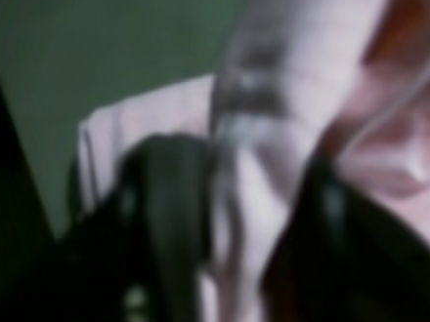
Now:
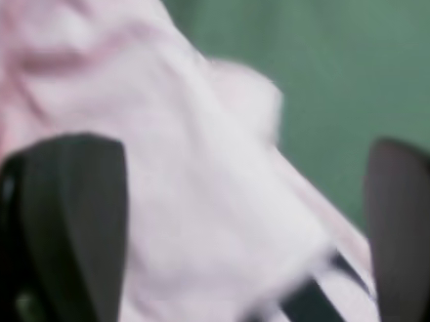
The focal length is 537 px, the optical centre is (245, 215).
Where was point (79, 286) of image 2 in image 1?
on the gripper
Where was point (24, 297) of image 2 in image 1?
on the gripper
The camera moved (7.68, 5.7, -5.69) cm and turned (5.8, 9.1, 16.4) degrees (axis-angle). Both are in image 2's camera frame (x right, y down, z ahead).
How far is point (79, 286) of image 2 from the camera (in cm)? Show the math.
Same point in image 1: it moves with the camera, so can't triangulate
Depth ≈ 8.6 cm
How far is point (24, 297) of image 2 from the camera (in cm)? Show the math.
Same point in image 1: it moves with the camera, so can't triangulate
Depth ≈ 8.2 cm
